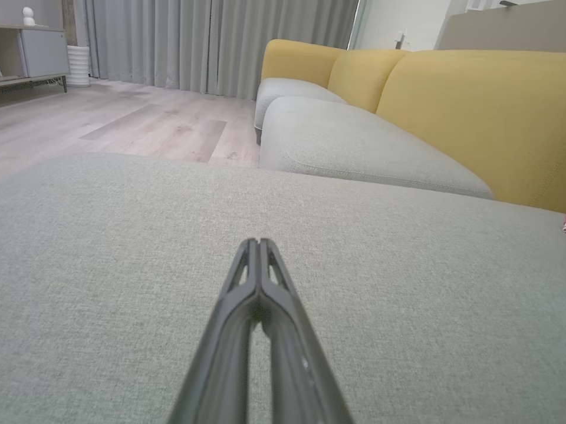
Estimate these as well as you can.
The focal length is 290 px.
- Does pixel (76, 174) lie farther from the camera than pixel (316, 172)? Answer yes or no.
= no
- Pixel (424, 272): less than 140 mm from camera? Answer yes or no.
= no
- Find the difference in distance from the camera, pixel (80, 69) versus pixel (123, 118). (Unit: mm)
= 616
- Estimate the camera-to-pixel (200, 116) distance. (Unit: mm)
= 2320
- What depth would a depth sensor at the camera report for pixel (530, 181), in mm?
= 722
